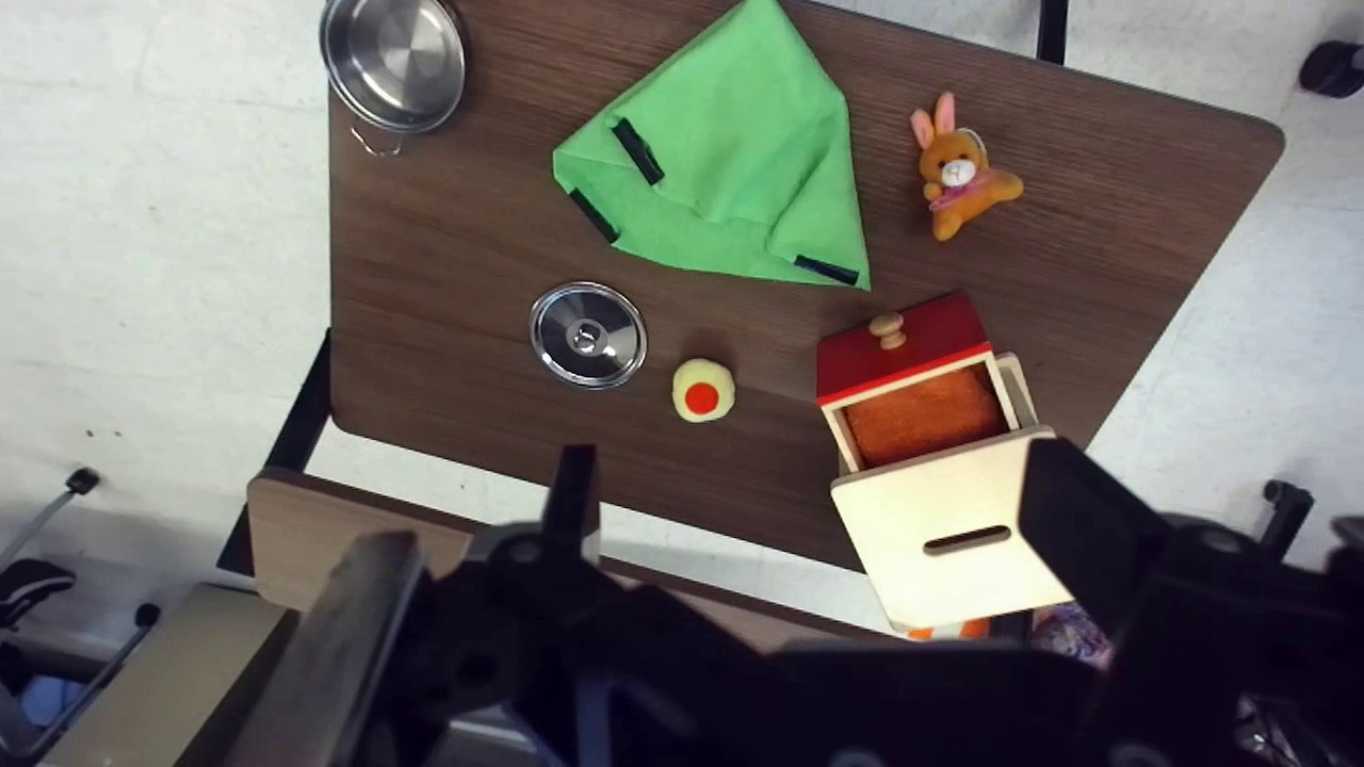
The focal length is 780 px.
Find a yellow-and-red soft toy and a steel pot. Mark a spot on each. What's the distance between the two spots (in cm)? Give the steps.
Yellow-and-red soft toy: at (704, 389), depth ≈ 61.6 cm
Steel pot: at (395, 59), depth ≈ 53.7 cm
Offset across the image ≈ 31.2 cm
Depth offset = 61.6 − 53.7 = 7.9 cm
Distance = √(offset across the image² + depth offset²) = √(31.2² + 7.9²) = 32.2 cm
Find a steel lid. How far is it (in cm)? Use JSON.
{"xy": [589, 335], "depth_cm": 62.7}
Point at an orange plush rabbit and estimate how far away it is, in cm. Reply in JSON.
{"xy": [953, 177], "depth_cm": 49.2}
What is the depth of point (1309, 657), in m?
0.11
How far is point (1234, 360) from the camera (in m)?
1.34
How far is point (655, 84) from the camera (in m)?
0.51
